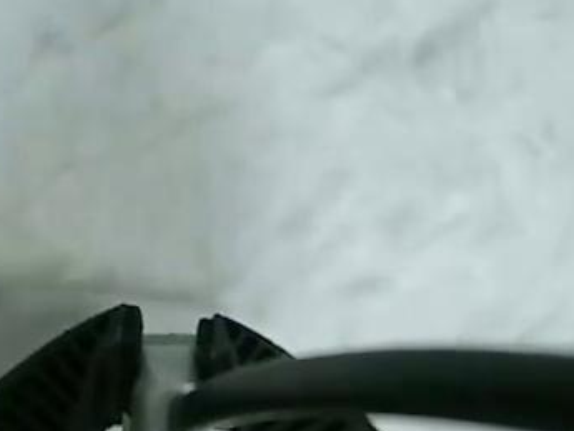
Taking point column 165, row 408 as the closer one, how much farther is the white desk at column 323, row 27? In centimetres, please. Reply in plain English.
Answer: My estimate is 8.9 cm.
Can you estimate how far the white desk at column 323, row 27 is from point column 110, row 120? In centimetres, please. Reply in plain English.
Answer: Approximately 6.3 cm.
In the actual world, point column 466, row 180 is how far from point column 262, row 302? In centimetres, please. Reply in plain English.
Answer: Roughly 6.2 cm.
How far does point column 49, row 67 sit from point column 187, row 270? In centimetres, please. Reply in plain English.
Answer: 6.3 cm
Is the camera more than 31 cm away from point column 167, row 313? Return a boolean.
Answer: false
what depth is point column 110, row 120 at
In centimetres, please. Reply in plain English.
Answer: It's about 18.7 cm away.
